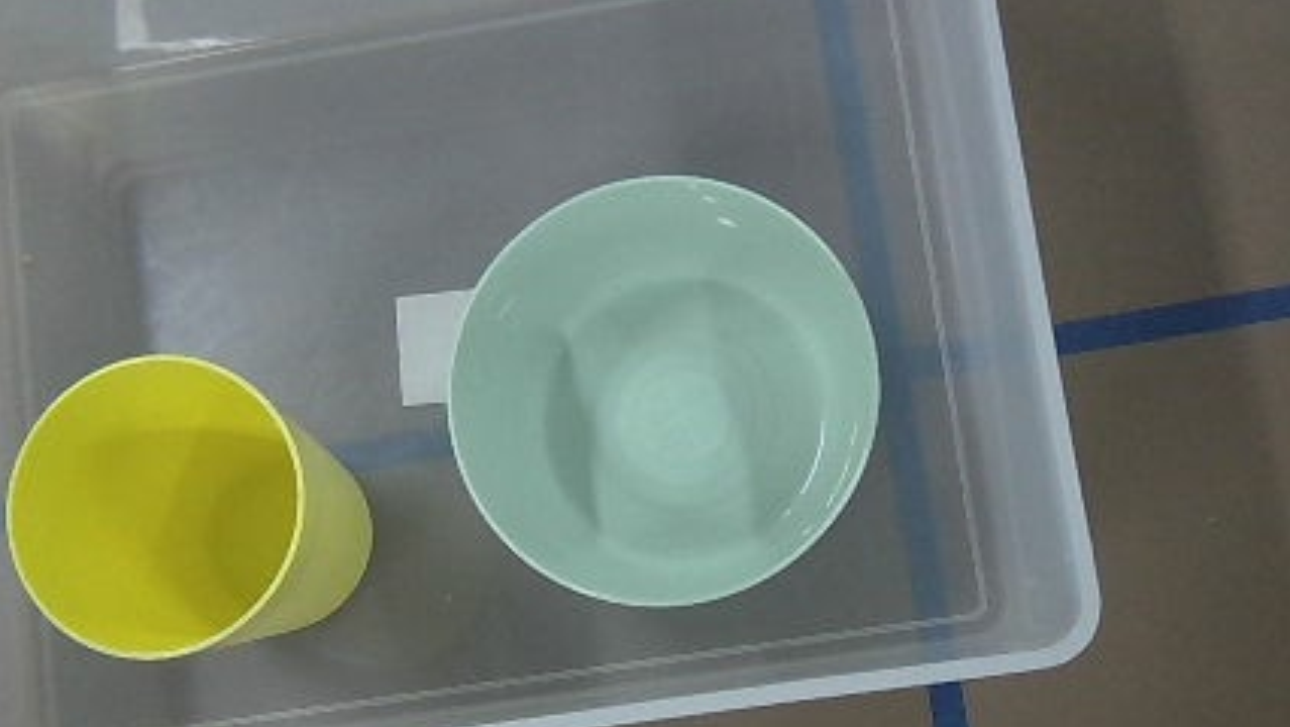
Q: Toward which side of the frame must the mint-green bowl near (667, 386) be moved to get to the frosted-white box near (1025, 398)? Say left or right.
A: Right
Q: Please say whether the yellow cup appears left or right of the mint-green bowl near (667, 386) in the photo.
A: Left
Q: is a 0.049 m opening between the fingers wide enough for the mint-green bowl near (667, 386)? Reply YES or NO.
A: NO
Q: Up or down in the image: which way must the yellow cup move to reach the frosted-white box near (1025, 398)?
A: Up
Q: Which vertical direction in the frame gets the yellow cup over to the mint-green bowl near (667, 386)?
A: Up
